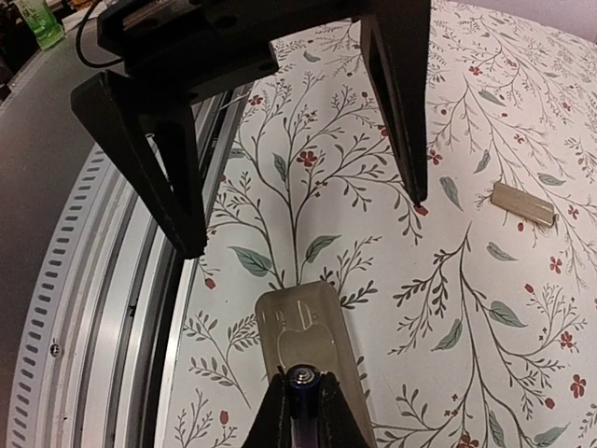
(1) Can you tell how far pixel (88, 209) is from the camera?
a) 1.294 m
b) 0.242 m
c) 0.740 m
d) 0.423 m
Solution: b
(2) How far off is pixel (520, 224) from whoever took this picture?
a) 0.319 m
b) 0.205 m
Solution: b
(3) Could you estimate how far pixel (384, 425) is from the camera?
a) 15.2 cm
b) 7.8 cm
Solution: a
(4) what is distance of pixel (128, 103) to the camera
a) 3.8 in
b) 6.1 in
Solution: a
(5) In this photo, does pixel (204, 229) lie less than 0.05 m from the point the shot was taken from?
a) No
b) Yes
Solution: a
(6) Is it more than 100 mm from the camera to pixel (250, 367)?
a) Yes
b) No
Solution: a
